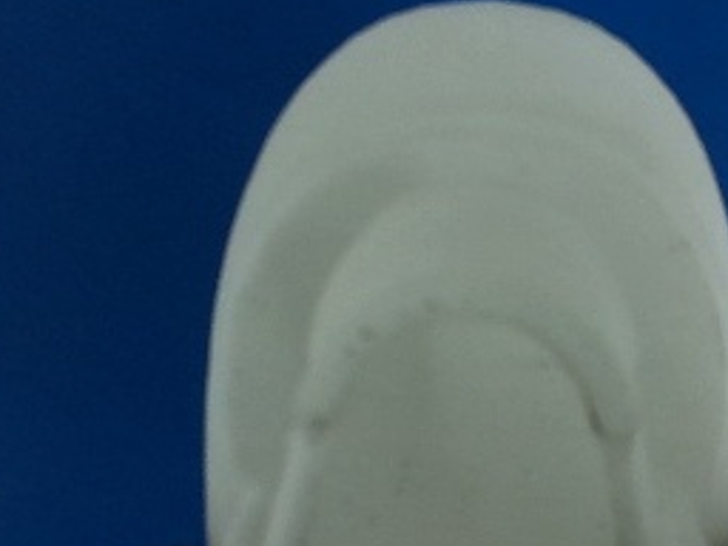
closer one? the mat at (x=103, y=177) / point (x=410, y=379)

Point (x=410, y=379).

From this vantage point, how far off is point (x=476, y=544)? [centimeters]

Approximately 11.2 centimeters.

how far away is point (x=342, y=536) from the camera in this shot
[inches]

Approximately 4.5 inches.

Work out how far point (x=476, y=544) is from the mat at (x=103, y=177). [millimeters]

Approximately 67 millimeters.

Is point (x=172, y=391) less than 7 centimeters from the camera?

No.

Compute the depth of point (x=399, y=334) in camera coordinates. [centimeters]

Approximately 12.3 centimeters.

